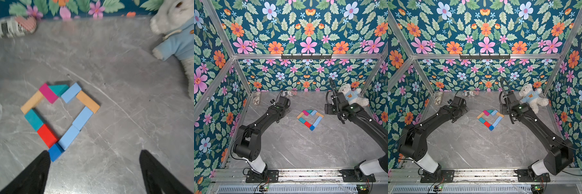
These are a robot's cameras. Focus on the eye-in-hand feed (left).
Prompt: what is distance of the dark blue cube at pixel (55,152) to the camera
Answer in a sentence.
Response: From the look of it, the dark blue cube at pixel (55,152) is 0.282 metres from the camera.

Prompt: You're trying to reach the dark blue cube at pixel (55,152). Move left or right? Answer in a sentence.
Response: From the hand's current position, the dark blue cube at pixel (55,152) is to the left.

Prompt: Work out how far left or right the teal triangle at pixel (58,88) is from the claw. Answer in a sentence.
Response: The left/right gap between the gripper fingers and the teal triangle at pixel (58,88) measures 0.096 metres left.

